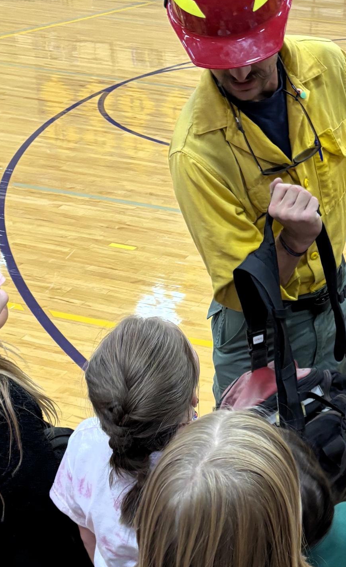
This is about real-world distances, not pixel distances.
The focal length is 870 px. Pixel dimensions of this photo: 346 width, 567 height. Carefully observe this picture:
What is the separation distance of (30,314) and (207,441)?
10.7 feet

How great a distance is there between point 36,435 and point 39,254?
10.8ft

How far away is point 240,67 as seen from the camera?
1.92m

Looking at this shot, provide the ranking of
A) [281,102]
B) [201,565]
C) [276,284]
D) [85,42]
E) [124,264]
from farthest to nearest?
[85,42] > [124,264] > [281,102] > [276,284] > [201,565]

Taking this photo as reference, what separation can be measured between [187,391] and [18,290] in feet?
10.0

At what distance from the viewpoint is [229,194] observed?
205 centimetres

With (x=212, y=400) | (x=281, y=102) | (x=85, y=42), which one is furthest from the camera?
(x=85, y=42)

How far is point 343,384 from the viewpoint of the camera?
1.80 metres

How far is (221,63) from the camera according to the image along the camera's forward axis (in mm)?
1895

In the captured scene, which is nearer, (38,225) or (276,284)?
(276,284)

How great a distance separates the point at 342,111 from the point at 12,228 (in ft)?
11.4

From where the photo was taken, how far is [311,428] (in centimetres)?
165

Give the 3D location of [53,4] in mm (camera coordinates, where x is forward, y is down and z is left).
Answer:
(11008, -3496, 1497)

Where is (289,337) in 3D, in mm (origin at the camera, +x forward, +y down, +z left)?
(2014, 126, -271)

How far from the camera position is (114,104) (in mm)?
7496

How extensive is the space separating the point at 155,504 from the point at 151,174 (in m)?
5.05

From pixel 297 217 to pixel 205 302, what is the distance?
2.73 m

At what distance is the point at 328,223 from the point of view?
2.13 meters

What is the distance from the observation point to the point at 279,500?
1198mm

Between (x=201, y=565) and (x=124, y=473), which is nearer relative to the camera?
(x=201, y=565)

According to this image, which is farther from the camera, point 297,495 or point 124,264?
point 124,264

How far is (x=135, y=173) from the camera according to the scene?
614 cm

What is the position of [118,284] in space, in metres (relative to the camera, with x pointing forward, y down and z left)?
(4.67, 0.01, 0.29)
